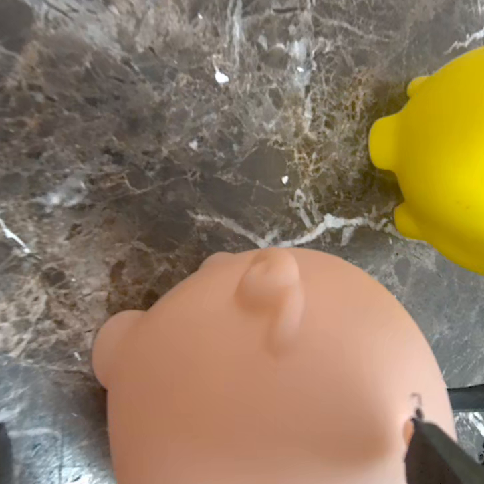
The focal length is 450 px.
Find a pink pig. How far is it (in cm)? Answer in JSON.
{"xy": [242, 421], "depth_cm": 11.2}
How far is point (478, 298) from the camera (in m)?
0.337
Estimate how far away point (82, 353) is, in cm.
16.2
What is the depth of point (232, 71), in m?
0.198
